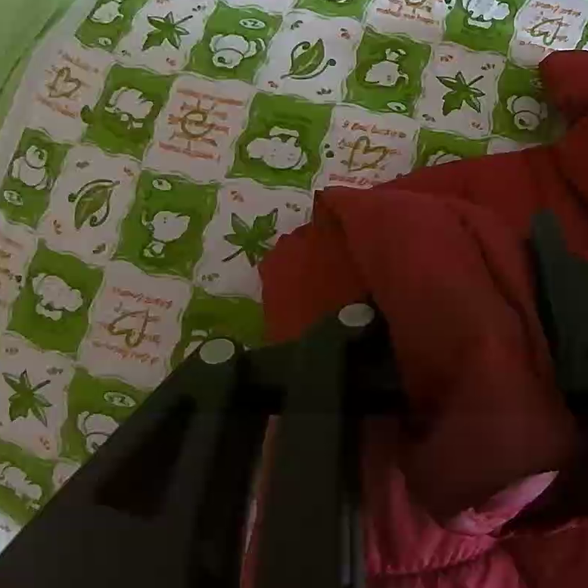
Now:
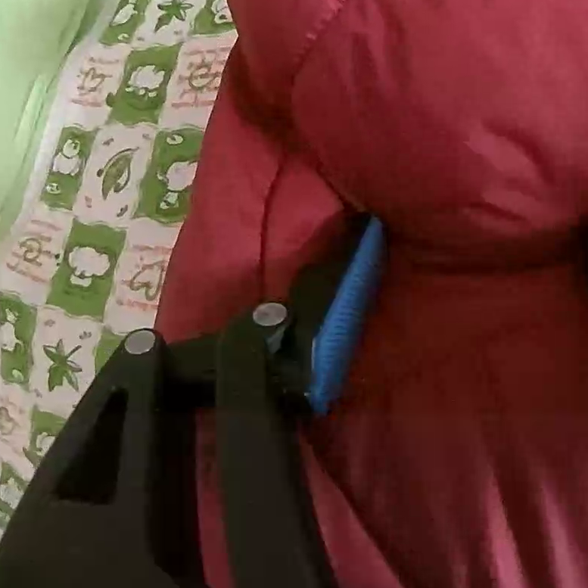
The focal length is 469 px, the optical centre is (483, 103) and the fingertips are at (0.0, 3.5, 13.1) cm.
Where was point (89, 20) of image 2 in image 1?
[65, 6]
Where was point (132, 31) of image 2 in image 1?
[115, 38]
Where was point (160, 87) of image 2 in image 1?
[147, 119]
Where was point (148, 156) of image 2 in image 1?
[131, 195]
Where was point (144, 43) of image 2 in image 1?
[129, 59]
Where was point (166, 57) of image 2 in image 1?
[155, 87]
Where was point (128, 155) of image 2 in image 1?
[106, 187]
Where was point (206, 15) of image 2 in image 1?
[204, 51]
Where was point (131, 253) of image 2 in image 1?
[109, 296]
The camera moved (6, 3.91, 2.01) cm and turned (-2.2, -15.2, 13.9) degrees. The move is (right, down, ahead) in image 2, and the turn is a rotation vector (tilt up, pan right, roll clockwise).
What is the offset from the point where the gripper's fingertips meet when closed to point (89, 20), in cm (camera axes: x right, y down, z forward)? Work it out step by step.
Match in image 1: (65, 6)
Lens distortion: too large to triangulate
Depth by eye ≈ 20.6 cm
Right of the camera ≈ -24.0 cm
Down from the camera ≈ -5.1 cm
From the fingertips = (right, down, depth) - fingertips = (-24.0, -5.1, 20.6) - (0.0, 3.5, 13.1) = (-24.0, -8.6, 7.5) cm
Between the fingers? no
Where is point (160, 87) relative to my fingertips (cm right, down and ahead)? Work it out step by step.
Match in image 1: (147, 119)
Lens distortion: significant, but it mostly cancels in the depth
Without the rotation = (147, 119) rotated by (2.2, 15.2, -13.9) degrees = (317, 156)
Disparity in x = 317 - 160 = 157 px
Pixels from centre = 317 - 483 = -166 px
Depth = (focal length · move right - pixels from centre · move ahead) / disparity = (469 · 6 - (-166) · 2.01) / 157 = (2814 - (-333.66)) / 157 = 3147.66 / 157 = 20.0 cm
Right of the camera ≈ -16.7 cm
Down from the camera ≈ -0.9 cm
From the fingertips = (right, down, depth) - fingertips = (-16.7, -0.9, 20.0) - (0.0, 3.5, 13.1) = (-16.7, -4.4, 6.9) cm
Between the fingers? no
